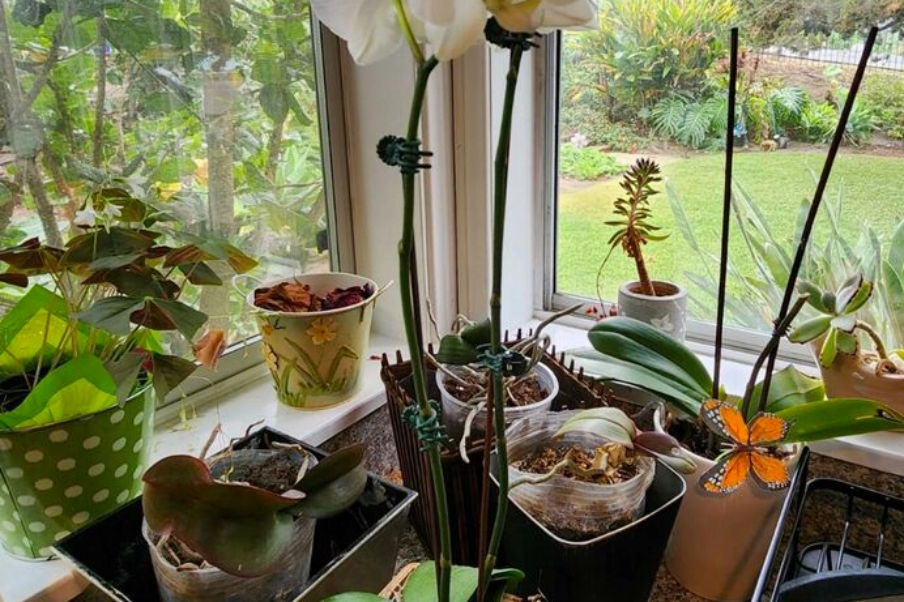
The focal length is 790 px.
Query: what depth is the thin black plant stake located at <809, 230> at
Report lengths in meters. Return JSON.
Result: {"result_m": 0.495}
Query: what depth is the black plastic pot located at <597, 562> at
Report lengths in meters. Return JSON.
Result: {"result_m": 0.460}
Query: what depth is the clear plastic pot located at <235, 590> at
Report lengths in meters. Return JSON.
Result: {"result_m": 0.413}
